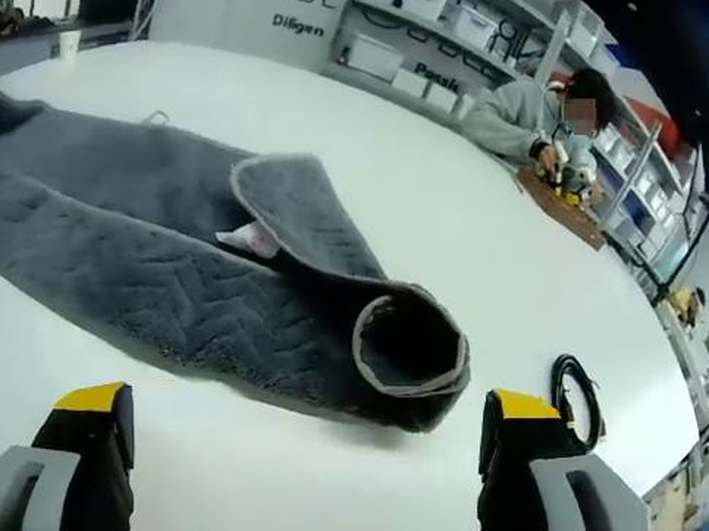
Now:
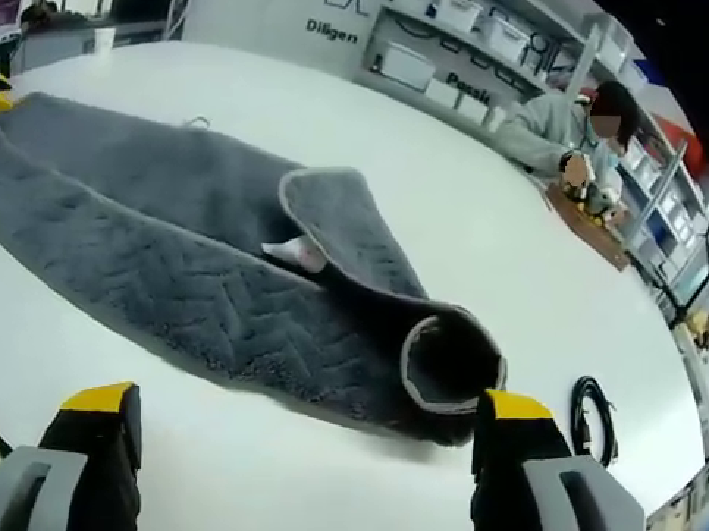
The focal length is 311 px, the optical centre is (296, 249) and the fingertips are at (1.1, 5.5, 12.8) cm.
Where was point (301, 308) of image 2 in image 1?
[254, 293]
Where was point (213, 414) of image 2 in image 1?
[169, 402]
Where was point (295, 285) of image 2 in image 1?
[248, 271]
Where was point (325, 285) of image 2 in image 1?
[279, 270]
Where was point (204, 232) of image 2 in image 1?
[159, 222]
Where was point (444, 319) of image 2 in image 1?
[397, 298]
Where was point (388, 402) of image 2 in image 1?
[346, 386]
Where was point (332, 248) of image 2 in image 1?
[285, 233]
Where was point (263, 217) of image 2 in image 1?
[220, 207]
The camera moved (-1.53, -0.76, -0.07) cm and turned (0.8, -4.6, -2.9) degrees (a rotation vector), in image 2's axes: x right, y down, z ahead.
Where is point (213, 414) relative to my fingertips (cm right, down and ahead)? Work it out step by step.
In image 1: (169, 402)
Lens distortion: too large to triangulate
Depth by eye ≈ 13.8 cm
Right of the camera ≈ -4.2 cm
Down from the camera ≈ 8.4 cm
Offset = (right, down, depth) - fingertips = (-4.2, 8.4, 13.8) - (1.1, 5.5, 12.8) = (-5.3, 2.9, 1.0) cm
Would the fingertips close on that exact spot? no
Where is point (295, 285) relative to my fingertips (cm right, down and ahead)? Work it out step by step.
In image 1: (248, 271)
Lens distortion: small
With the camera's turn undone = (248, 271) rotated by (-0.8, 4.6, 2.9) degrees = (272, 273)
Shift in x = 272 - 295 = -23 px
Pixels from centre = 272 - 296 = -24 px
Depth = (focal length × move right - pixels from centre × move ahead) / shift = (311 × (-1.53) - (-24) × (-0.07)) / (-23) = (-475.83 - 1.68) / (-23) = -477.51 / (-23) = 20.8 cm
Right of the camera = (x - centre x) × depth / focal length = (295 - 296) × 20.8 / 311 = -0.1 cm
Down from the camera = (y - centre y) × depth / focal length = (285 - 249) × 20.8 / 311 = 2.4 cm
Offset = (right, down, depth) - fingertips = (-0.1, 2.4, 20.8) - (1.1, 5.5, 12.8) = (-1.2, -3.1, 8.0) cm
Would the fingertips close on that exact spot? no
